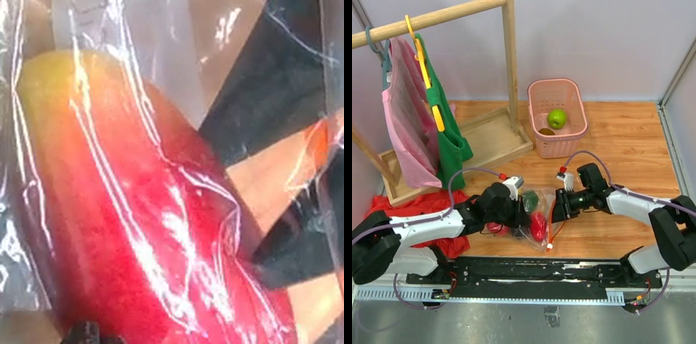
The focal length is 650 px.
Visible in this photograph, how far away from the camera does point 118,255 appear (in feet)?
0.460

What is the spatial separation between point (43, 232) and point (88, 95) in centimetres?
3.3

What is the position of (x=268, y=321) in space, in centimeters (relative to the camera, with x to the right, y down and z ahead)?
(2.3, 3.5, 15.3)

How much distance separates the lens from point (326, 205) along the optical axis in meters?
0.138

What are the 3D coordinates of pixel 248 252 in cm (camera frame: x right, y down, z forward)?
(1.8, 1.9, 15.2)

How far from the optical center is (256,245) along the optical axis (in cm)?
15.3

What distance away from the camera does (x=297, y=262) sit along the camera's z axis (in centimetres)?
14.6

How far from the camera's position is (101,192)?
0.468ft

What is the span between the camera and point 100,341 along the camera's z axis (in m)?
0.132

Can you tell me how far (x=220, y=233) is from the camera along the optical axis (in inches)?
5.90

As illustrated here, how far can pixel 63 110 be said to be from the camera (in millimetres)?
148

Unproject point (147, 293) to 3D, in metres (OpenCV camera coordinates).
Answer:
(-0.005, 0.027, 0.141)

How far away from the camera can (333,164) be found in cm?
13.8

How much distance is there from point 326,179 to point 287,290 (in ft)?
0.105

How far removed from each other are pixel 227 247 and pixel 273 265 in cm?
1.1
